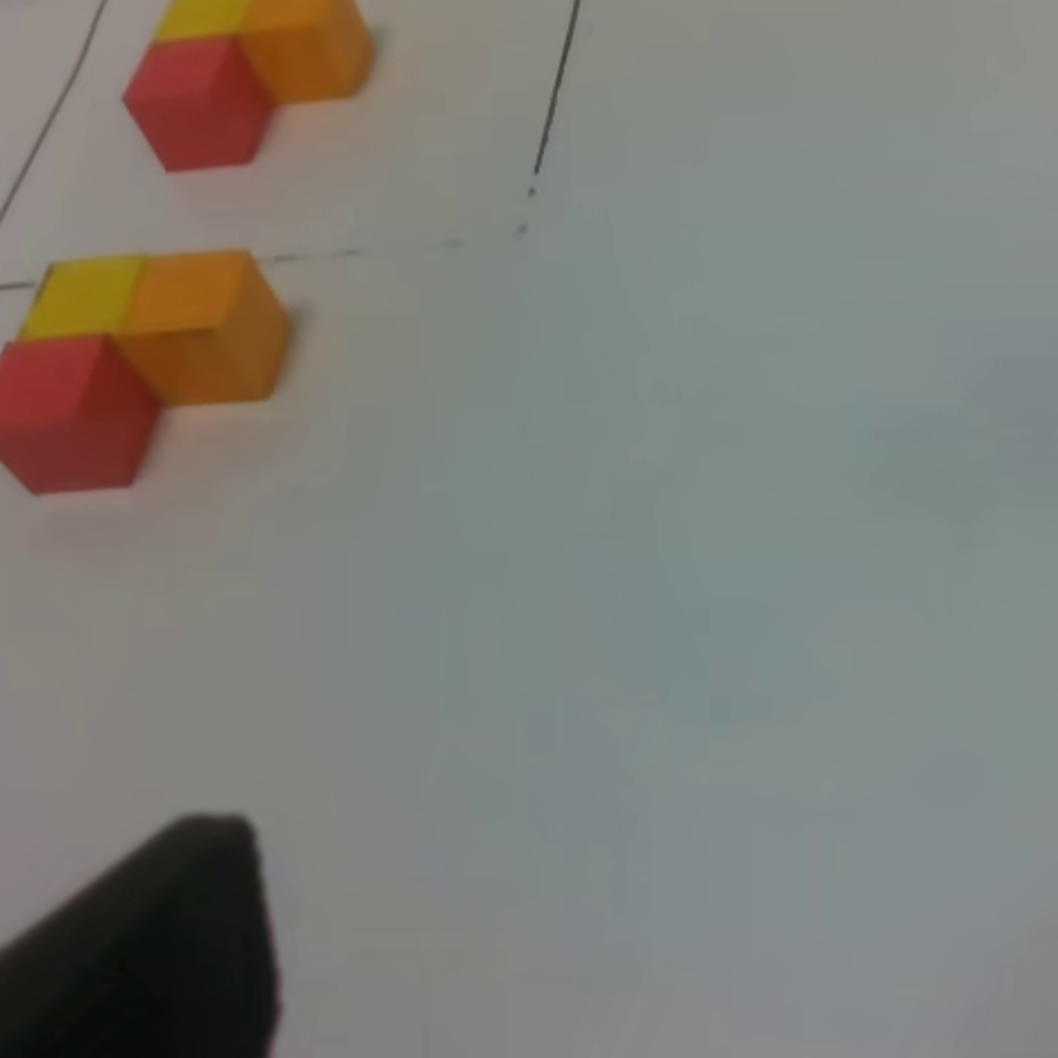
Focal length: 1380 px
If this photo were rotated a quarter turn clockwise, which part would the orange block seen at 207,327 end up in, bottom or top?
A) top
B) bottom
A

Suppose two grippers wait at opposite side edges of the image. Which one, left or right, has the shorter reach to the yellow block seen at 82,300?
A) right
B) left
B

